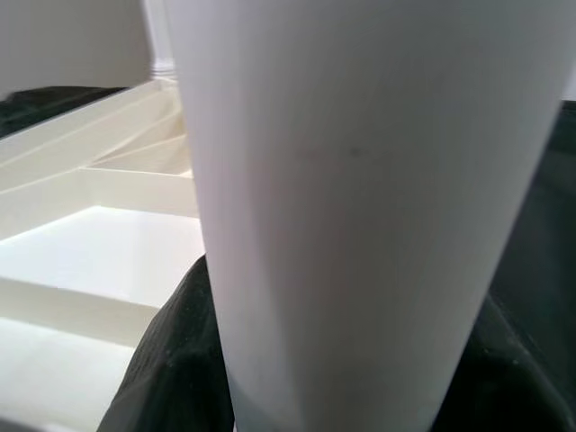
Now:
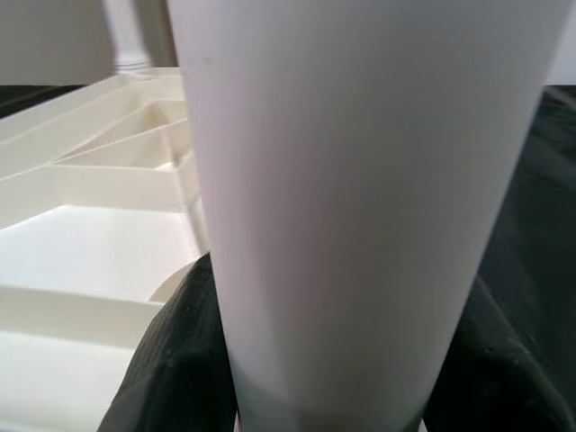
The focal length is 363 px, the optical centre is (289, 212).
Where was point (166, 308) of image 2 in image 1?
on the gripper
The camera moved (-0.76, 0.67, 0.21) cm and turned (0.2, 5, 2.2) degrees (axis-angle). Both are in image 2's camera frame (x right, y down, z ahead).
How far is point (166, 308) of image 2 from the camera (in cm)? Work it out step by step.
In image 1: it moves with the camera, so can't triangulate
Depth by eye ~ 6.3 cm
